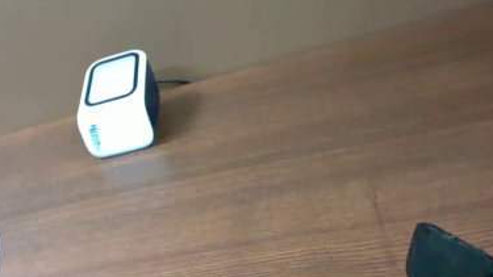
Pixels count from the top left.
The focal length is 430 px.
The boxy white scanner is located 43.5 cm from the end effector's fingertips.
